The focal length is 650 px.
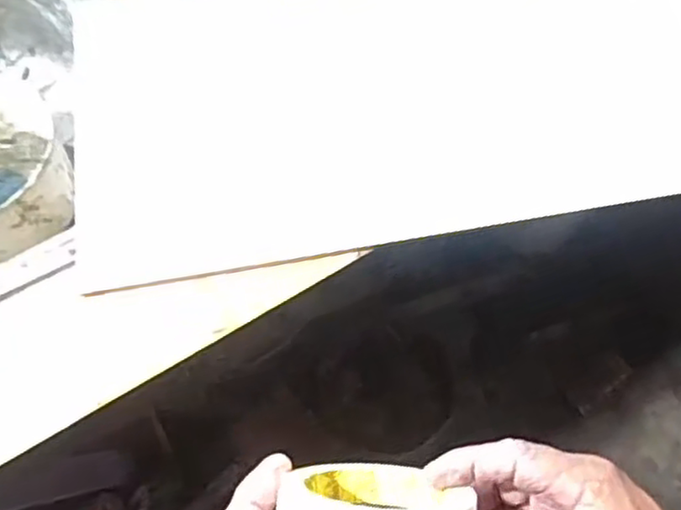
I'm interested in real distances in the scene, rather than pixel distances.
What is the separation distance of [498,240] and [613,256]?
0.26 meters

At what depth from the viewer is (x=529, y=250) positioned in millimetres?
1447

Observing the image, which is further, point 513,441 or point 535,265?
point 535,265

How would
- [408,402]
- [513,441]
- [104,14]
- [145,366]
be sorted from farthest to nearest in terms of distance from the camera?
1. [408,402]
2. [104,14]
3. [145,366]
4. [513,441]

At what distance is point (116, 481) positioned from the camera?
1306 mm

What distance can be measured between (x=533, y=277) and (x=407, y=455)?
1.565ft

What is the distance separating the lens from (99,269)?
495mm

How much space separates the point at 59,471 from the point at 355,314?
0.63 metres

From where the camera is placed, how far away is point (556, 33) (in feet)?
2.11

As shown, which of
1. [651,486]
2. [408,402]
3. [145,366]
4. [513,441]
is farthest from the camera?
[408,402]

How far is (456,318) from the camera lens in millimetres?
1452

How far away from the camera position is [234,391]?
140.3 centimetres

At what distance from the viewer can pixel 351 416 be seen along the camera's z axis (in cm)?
139.7

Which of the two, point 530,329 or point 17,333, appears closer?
point 17,333

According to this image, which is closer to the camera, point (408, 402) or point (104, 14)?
point (104, 14)

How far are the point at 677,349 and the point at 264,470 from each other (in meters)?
1.29

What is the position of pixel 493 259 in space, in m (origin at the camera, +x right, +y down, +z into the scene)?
(0.347, 0.010, 1.453)

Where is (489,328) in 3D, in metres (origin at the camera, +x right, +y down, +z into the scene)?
(0.334, 0.165, 1.447)

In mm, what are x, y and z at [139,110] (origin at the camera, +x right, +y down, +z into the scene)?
(-172, -125, 572)

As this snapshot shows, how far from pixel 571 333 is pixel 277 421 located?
66.6cm

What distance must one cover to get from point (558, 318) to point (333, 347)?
50.4 centimetres

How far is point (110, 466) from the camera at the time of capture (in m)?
1.30

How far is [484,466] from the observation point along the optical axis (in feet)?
1.09
